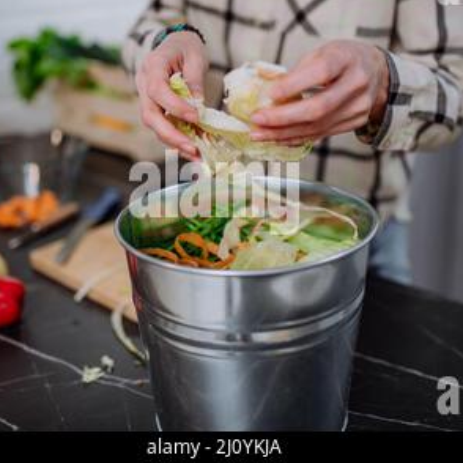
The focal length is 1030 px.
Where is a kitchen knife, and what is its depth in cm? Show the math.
Location: (88, 221)
Edges: (55, 260), (115, 189)
Size in the image = √((115 − 55)² + (260 − 189)²) = 93 px
True size ≈ 11.4 cm
Depth = focal length × true size ÷ size in the image = 1030 × 11.4 ÷ 93 = 126.3 cm
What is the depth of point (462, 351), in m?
0.998
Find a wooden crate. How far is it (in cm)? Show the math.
Location: (107, 117)
Edges: (57, 85), (164, 158)
Size in the image = √((164 − 57)² + (158 − 85)²) = 130 px
True size ≈ 19.5 cm
Depth = focal length × true size ÷ size in the image = 1030 × 19.5 ÷ 130 = 154.5 cm
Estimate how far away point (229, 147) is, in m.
0.920
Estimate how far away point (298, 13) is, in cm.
112.6
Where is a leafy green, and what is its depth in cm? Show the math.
Location: (229, 134)
Edges: (170, 87), (295, 161)
Size in the image = √((295 − 170)² + (161 − 87)²) = 145 px
True size ≈ 12.8 cm
Depth = focal length × true size ÷ size in the image = 1030 × 12.8 ÷ 145 = 90.9 cm
